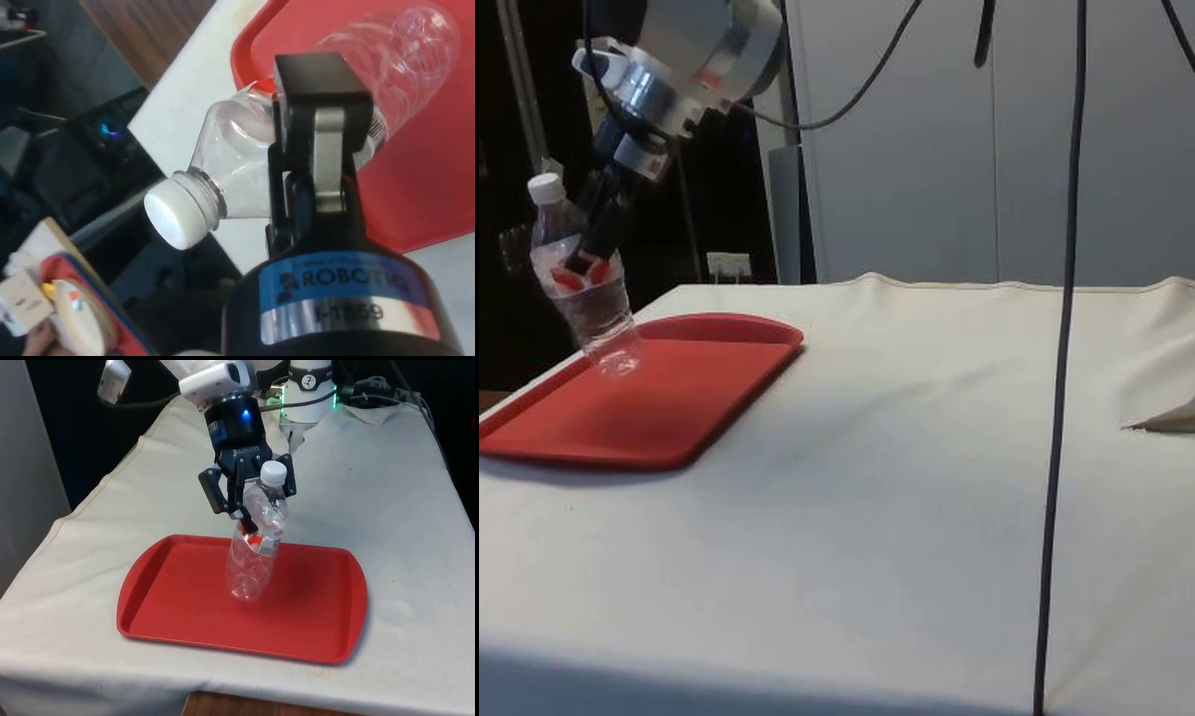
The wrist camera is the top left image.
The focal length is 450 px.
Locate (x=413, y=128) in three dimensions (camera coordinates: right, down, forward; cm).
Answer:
(14.7, -4.8, 38.2)

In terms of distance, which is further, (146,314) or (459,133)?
(146,314)

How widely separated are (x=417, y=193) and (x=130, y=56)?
397 mm

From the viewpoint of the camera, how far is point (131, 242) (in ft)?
6.463

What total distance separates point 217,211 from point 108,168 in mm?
1129

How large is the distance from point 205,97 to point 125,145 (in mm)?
943

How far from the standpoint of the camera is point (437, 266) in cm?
43.5

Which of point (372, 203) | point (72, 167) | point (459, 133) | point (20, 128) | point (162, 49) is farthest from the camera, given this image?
point (20, 128)

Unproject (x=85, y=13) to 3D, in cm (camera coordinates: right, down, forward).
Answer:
(-58.9, -66.2, 175.1)

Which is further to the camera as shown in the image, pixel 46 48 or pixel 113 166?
pixel 46 48

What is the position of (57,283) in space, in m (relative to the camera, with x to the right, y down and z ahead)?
(-0.466, 0.254, 1.175)

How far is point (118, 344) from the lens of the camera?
1159 millimetres

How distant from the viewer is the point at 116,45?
60.0 cm

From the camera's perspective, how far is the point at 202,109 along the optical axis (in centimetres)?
52.3

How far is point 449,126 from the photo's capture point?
362 millimetres

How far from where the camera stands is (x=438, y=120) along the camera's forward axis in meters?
0.366

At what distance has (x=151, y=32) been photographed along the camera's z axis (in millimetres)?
552

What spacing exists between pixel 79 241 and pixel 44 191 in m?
0.397

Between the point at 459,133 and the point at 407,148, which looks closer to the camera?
the point at 459,133

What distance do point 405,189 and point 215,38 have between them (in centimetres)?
23.9

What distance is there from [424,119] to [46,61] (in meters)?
2.047

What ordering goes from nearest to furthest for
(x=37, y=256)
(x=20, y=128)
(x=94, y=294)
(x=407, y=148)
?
(x=407, y=148)
(x=94, y=294)
(x=37, y=256)
(x=20, y=128)

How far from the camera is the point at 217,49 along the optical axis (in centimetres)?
46.9
